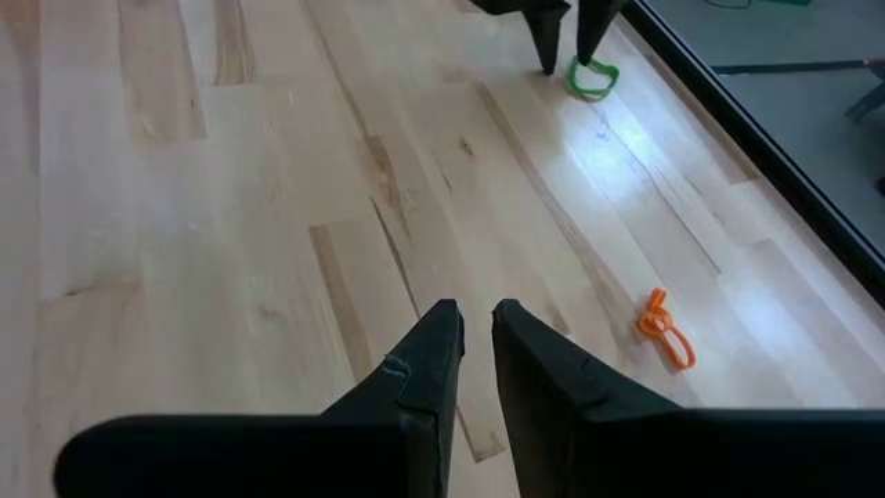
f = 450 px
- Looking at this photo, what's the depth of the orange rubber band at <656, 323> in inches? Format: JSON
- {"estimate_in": 11.2}
